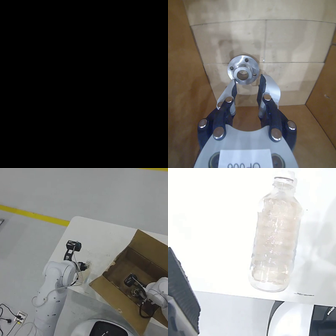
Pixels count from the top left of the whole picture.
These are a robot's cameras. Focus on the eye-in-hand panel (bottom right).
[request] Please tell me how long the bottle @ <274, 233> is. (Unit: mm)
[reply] 202
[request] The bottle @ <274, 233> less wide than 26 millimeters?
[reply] No.
